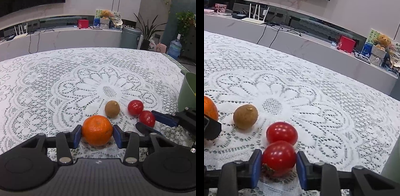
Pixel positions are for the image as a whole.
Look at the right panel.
**Question:** The brown kiwi @ (x=245, y=117) is how far from the camera (inches)?
**Answer:** 7

